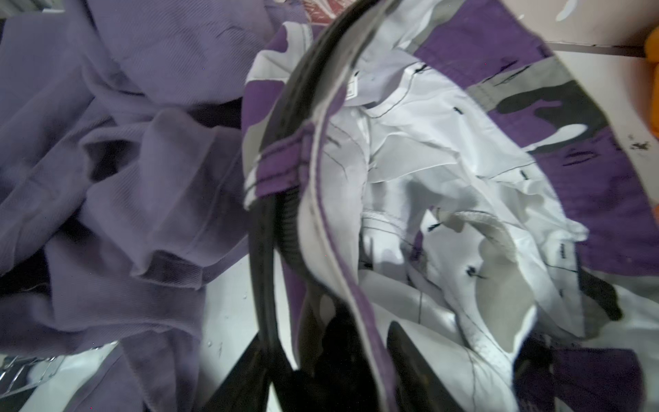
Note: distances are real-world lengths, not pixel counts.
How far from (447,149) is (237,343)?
233mm

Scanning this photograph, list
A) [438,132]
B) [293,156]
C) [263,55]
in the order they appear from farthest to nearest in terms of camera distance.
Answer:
[438,132], [263,55], [293,156]

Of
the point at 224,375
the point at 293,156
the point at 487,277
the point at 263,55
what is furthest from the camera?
the point at 224,375

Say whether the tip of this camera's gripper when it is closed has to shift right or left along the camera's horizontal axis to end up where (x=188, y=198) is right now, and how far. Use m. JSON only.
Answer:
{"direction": "left", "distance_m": 0.075}

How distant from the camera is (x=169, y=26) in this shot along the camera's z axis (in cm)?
15.5

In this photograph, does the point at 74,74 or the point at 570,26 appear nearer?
the point at 74,74

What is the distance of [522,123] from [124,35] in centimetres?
27.6

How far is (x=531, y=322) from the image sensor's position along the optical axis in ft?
0.432

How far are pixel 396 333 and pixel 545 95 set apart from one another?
171mm

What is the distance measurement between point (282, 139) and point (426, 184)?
14.1cm

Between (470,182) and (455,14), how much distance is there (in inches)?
3.92

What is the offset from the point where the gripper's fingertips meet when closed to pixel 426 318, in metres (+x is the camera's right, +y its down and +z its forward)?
(0.058, 0.014, 0.041)

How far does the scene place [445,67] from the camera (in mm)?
150

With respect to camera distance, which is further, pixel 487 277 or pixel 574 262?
pixel 574 262

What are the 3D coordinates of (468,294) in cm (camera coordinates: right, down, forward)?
(8.3, 5.1, 13.6)

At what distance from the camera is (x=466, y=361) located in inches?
4.57

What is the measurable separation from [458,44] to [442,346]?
16.2 centimetres

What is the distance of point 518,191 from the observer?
0.192 meters

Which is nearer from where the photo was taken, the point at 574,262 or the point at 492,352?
the point at 492,352

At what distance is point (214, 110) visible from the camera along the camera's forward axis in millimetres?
180

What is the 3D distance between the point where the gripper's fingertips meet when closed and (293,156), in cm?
6.9

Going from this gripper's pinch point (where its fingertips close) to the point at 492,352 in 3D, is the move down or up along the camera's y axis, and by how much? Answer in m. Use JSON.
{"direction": "down", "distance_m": 0.024}

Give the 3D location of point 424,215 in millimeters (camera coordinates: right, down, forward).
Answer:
(72, 10, 173)

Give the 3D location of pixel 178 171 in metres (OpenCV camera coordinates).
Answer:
(-0.079, -0.015, 0.123)

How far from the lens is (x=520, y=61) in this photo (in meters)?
0.142

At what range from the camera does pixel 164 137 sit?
124 millimetres

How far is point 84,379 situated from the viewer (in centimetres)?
19.3
